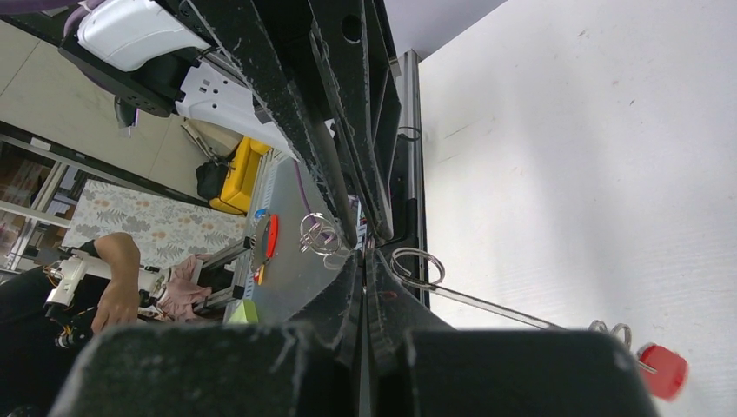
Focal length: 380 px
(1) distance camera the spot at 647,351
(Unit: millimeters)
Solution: 299 millimeters
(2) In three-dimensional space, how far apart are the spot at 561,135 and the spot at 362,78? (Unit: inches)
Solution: 14.5 inches
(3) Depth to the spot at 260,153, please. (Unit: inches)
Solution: 98.5 inches
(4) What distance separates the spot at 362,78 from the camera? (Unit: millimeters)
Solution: 143 millimeters
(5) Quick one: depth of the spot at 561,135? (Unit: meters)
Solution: 0.431 meters
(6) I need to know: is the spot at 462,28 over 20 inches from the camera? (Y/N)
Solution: Y
